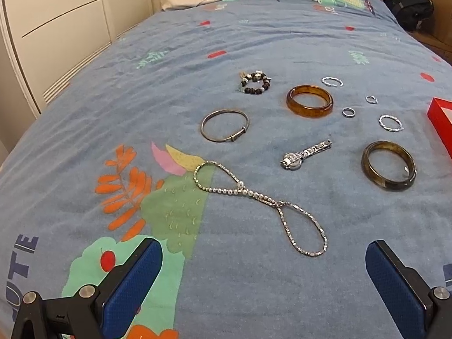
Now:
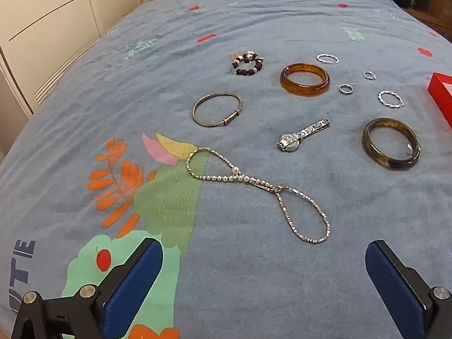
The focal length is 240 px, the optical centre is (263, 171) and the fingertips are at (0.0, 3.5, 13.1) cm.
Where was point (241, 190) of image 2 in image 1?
[245, 203]
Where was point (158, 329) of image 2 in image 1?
[157, 330]
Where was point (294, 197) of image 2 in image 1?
[295, 212]
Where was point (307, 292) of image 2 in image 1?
[303, 301]
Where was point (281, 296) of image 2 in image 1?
[279, 303]
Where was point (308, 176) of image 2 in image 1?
[309, 193]
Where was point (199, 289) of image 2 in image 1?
[201, 293]
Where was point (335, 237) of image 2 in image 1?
[332, 251]
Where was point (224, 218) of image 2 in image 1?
[228, 228]
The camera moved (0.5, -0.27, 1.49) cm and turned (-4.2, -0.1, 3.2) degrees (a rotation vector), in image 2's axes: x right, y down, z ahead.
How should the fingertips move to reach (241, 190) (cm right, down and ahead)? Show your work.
Same point in image 1: (245, 203)
Lens distortion: small
Without the rotation = (245, 203) rotated by (4.2, 0.1, -3.2) degrees = (247, 186)
Disparity in x = 247 − 241 = 6 px, too small to triangulate
Depth by eye ≈ 24.0 cm
Right of the camera = (x − centre x) × depth ÷ focal length = (241 − 263) × 24.0 ÷ 240 = -2.2 cm
Down from the camera = (y − centre y) × depth ÷ focal length = (190 − 171) × 24.0 ÷ 240 = 1.9 cm
Offset = (right, down, depth) − fingertips = (-2.2, 1.9, 24.0) − (0.0, 3.5, 13.1) = (-2.2, -1.6, 10.9) cm
Between the fingers? no
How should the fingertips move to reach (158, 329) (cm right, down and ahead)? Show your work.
Same point in image 1: (157, 330)
Lens distortion: significant, but it mostly cancels in the depth
Without the rotation = (157, 330) rotated by (4.2, 0.1, -3.2) degrees = (170, 311)
Disparity in y = 311 − 329 = -18 px
Pixels from centre = 311 − 171 = 140 px
Depth = (focal length × move down − pixels from centre × move ahead) ÷ disparity = (240 × (-0.27) − 140 × 1.49) ÷ (-18) = (-64.8 − 208.6) ÷ (-18) = -273.4 ÷ (-18) = 15.2 cm
Right of the camera ≈ -8.7 cm
Down from the camera ≈ 13.1 cm
Offset = (right, down, depth) − fingertips = (-8.7, 13.1, 15.2) − (0.0, 3.5, 13.1) = (-8.7, 9.6, 2.1) cm
Between the fingers? no
